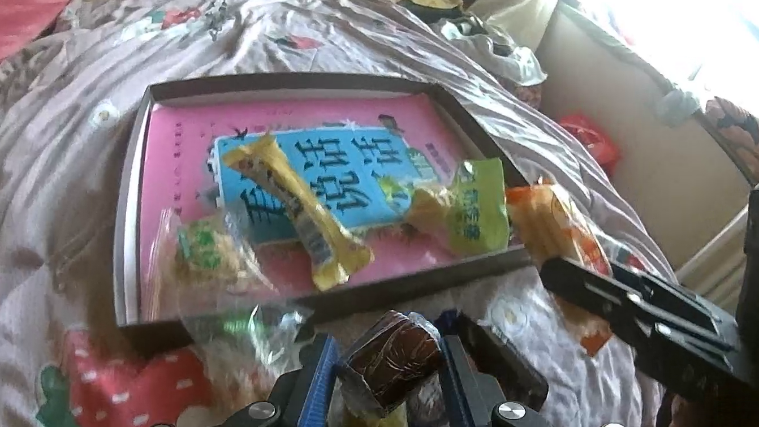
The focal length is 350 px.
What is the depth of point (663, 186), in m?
1.15
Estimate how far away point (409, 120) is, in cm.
33.4
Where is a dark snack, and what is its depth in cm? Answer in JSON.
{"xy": [396, 356], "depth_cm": 10.8}
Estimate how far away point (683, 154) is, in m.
1.04
